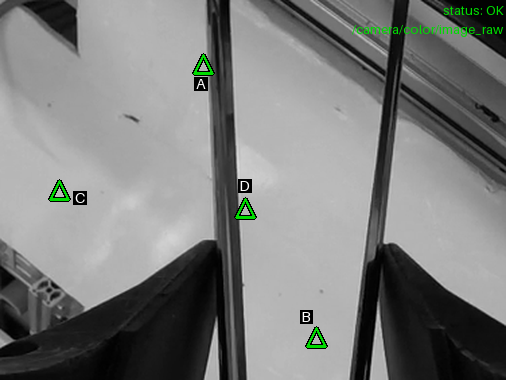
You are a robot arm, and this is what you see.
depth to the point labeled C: 21.6 inches
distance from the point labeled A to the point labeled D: 4.5 inches
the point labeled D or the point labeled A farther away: the point labeled D
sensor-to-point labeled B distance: 17.6 inches
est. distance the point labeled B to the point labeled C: 11.5 inches
